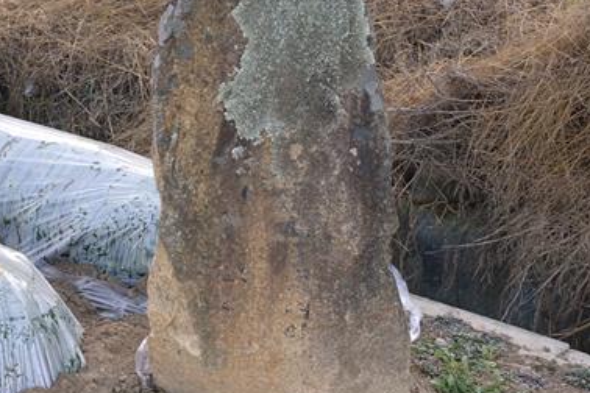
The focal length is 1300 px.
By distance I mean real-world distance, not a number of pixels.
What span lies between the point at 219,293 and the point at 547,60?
6.08 feet

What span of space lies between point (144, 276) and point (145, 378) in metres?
0.54

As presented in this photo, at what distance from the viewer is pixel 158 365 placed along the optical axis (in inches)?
97.7

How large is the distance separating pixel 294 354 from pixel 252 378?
0.29ft

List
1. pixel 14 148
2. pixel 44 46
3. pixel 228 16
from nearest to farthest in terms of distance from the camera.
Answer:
pixel 228 16 → pixel 14 148 → pixel 44 46

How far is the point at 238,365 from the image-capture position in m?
2.37

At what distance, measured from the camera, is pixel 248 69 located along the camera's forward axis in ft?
7.42

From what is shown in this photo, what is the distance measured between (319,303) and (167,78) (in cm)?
48

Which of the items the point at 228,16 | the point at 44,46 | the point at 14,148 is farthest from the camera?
the point at 44,46

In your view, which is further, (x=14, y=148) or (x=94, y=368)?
(x=14, y=148)

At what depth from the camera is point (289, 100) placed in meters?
2.27

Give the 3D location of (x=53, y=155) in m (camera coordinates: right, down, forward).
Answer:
(-0.61, -0.10, 3.27)

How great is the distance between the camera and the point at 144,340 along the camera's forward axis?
8.81 ft

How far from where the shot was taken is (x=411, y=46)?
175 inches

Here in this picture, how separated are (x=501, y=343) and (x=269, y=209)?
0.85 metres

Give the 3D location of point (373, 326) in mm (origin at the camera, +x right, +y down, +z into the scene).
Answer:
(143, 237, 2373)

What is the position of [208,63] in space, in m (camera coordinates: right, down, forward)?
(-0.15, -0.23, 2.27)

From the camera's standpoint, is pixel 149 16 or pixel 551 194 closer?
pixel 551 194

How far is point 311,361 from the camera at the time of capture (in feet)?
7.75

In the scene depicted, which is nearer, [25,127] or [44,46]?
[25,127]

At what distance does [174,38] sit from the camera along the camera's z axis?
228 cm

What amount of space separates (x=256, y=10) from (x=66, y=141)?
1.24 meters

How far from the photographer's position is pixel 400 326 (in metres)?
2.40
